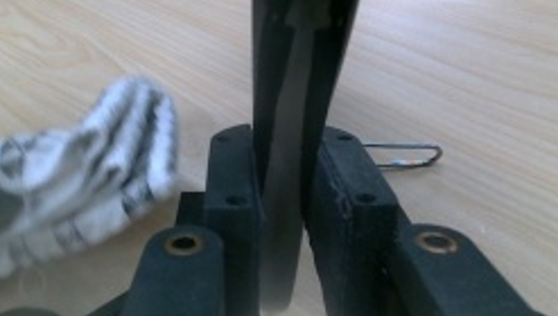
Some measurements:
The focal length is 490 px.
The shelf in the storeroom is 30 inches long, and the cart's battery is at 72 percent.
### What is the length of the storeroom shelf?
The storeroom shelf is 30 inches long.

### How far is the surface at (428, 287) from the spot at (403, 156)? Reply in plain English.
I get 186 mm.

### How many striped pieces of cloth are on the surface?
One

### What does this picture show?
A black gripper holds a dark, shiny object over a light wood-grain surface, with a crumpled grey and white cloth item to the left and a thin looped object to the right.

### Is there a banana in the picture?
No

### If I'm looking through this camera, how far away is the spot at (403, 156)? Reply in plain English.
246 mm or so.

